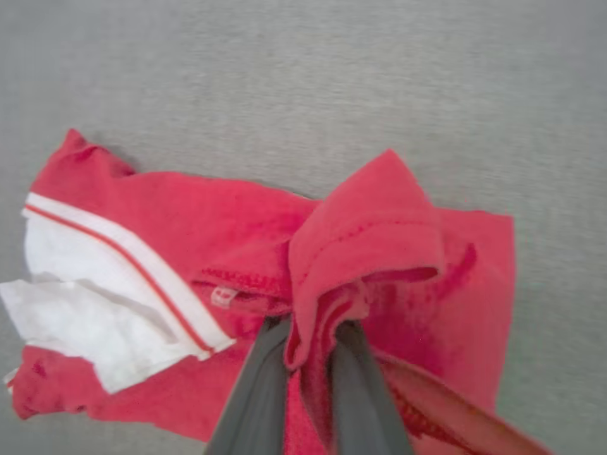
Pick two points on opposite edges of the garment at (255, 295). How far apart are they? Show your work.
Actual span: about 29.5 cm
Opposite edges: (33, 281), (510, 313)
Span in the image = sqrt((510 - 33)^2 + (313 - 281)^2) = 478 px
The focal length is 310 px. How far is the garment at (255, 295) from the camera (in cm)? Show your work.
Distance = focal length * actual span / span in the image = 310 * 29.5 / 478 = 19.1 cm
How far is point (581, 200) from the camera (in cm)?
17.9
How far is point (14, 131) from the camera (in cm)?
26.1
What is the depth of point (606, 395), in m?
0.15
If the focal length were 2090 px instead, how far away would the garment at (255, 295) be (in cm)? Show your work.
Distance = focal length * actual span / span in the image = 2090 * 29.5 / 478 = 129.0 cm
